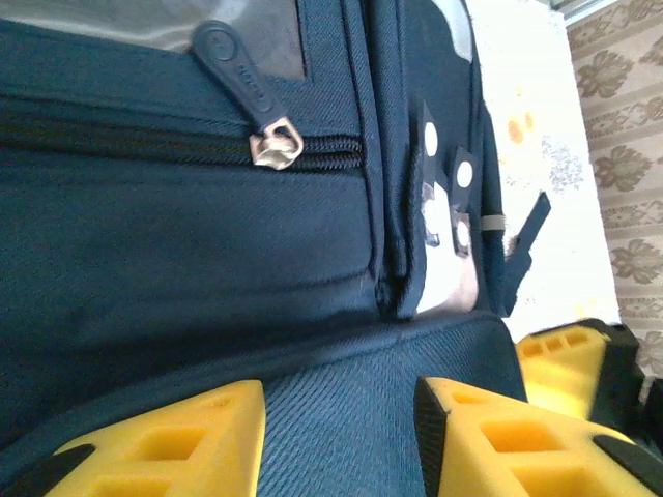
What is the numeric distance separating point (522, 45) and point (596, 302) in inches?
13.48

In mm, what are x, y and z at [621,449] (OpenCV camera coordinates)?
(43, 30, 60)

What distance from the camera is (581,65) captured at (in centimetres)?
61.0

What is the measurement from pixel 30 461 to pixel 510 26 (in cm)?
55.2

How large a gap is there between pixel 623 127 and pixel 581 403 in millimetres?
529

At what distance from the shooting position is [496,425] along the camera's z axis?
7.0cm

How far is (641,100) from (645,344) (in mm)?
354

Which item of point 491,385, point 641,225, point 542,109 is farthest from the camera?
point 641,225

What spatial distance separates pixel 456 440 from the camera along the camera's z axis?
6.6cm

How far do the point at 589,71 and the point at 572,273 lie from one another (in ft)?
1.088

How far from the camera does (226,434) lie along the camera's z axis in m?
0.066

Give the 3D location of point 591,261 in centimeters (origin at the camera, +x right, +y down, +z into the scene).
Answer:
(34.1, 1.6, 53.3)

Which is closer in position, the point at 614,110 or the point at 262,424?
the point at 262,424

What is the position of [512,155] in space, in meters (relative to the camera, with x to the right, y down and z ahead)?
(0.190, -0.100, 0.429)

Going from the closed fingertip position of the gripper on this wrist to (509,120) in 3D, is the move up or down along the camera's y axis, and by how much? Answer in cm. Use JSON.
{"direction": "up", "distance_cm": 17.3}

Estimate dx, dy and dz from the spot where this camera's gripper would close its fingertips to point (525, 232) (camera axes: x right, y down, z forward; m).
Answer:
(0.201, -0.052, 0.333)

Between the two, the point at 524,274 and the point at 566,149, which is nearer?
the point at 524,274

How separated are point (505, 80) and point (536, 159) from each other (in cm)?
9.8

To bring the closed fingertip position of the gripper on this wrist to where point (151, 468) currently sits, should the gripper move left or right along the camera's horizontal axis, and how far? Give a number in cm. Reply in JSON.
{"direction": "left", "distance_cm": 2.8}

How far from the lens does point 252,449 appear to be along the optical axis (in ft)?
0.263

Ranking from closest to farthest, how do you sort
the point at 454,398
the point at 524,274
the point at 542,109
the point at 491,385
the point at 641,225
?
the point at 454,398 → the point at 491,385 → the point at 524,274 → the point at 542,109 → the point at 641,225

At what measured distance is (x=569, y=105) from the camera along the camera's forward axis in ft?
1.788

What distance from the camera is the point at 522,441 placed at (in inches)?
2.79

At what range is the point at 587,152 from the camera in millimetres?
569

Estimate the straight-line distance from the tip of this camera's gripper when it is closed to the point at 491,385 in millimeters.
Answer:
109

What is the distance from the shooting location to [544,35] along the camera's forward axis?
1.706ft

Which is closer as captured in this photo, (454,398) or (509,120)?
(454,398)
